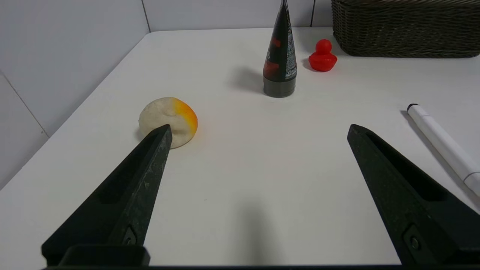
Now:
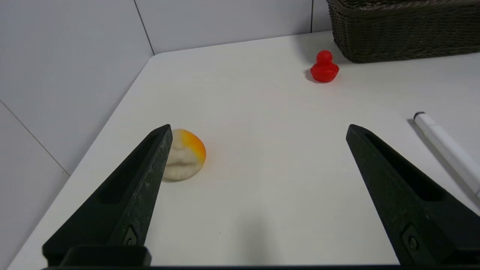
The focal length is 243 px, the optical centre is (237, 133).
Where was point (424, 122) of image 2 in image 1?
[417, 113]
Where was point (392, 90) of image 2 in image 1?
[386, 83]
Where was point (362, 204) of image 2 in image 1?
[353, 182]
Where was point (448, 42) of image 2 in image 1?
[441, 44]
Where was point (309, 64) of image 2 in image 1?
[308, 53]
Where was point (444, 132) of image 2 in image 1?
[436, 121]
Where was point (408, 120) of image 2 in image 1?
[401, 111]
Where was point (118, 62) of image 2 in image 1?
[112, 32]
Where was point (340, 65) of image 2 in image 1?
[338, 56]
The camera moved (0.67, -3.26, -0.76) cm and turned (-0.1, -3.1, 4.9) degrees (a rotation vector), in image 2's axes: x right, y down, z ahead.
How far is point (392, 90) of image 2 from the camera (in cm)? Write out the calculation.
Same point in image 1: (386, 83)
Lens distortion: small
Corrected for the turn = (386, 83) rotated by (0.1, 3.1, -4.9) degrees = (400, 67)
Parallax in y = 67 - 90 = -23 px
Pixels from centre = 67 - 133 = -66 px
Depth = (focal length * move down - pixels from centre * move ahead) / parallax = (243 * (-3.26) - (-66) * (-0.76)) / (-23) = (-792.18 - 50.16) / (-23) = -842.34 / (-23) = 36.6 cm
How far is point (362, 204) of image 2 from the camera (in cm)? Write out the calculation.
Same point in image 1: (353, 182)
Lens distortion: small
Corrected for the turn = (353, 182) rotated by (0.1, 3.1, -4.9) degrees = (373, 172)
Parallax in y = 172 - 204 = -32 px
Pixels from centre = 172 - 133 = 39 px
Depth = (focal length * move down - pixels from centre * move ahead) / parallax = (243 * (-3.26) - 39 * (-0.76)) / (-32) = (-792.18 - (-29.64)) / (-32) = -762.54 / (-32) = 23.8 cm
